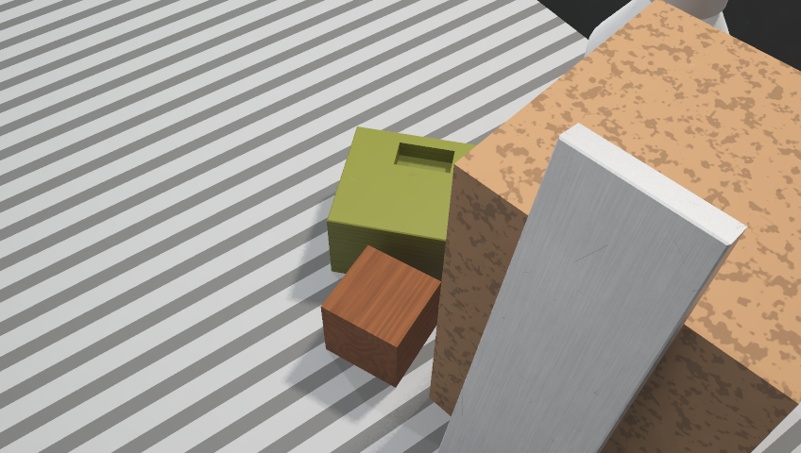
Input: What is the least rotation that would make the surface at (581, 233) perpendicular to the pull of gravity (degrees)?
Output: 77
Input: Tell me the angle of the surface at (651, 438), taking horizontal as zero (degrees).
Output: 90
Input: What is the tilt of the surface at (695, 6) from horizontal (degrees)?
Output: 90
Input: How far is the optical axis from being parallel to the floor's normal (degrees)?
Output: 37
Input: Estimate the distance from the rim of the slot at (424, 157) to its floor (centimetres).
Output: 1
